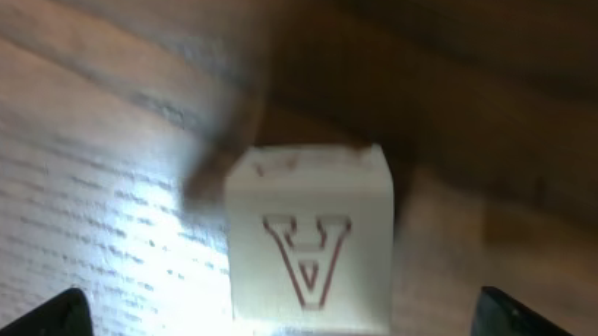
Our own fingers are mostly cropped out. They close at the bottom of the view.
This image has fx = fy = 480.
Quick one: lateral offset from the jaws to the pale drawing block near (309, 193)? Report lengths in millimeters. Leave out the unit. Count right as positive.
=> +6
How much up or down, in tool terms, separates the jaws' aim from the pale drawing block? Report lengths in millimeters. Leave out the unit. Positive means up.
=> +30
